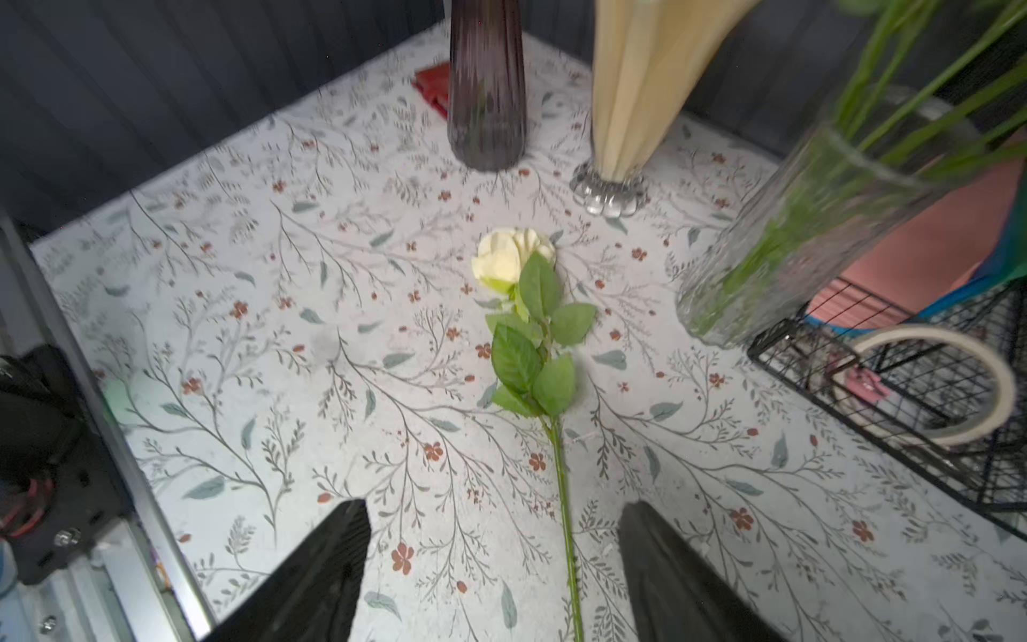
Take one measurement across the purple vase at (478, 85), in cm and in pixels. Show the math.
Actual size ~ 7.9 cm
Endpoints: (450, 85), (524, 85)
Size in pixels = 524 - 450 = 74 px
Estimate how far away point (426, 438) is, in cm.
31.1
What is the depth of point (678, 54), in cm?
25.9
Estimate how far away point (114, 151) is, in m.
0.465
